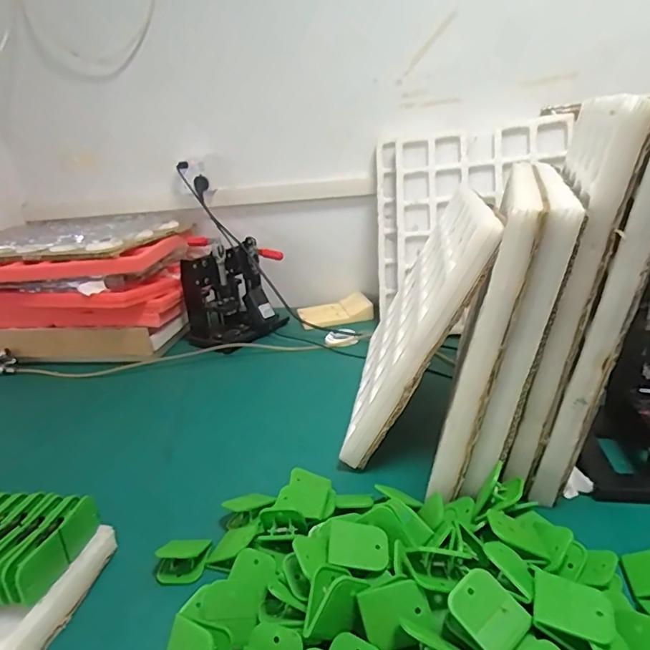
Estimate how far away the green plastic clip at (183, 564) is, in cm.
53.6
